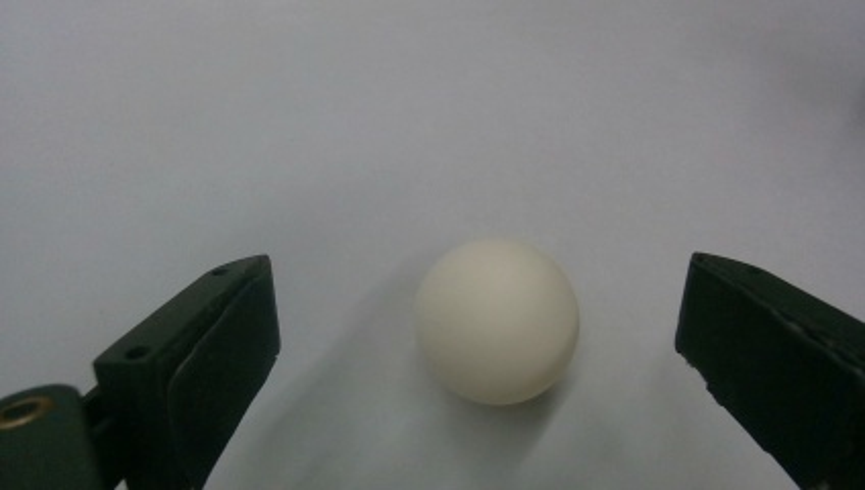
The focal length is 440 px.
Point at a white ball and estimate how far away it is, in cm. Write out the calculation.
Position in the image: (496, 313)
Endpoints: (496, 239), (496, 403)
Size in the image = 403 − 239 = 164 px
Physical size ≈ 3.8 cm
Distance from the camera = focal length × physical size / size in the image = 440 × 3.8 / 164 = 10.2 cm
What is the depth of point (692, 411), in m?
0.125
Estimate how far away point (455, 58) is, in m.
0.224
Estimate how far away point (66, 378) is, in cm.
11.2
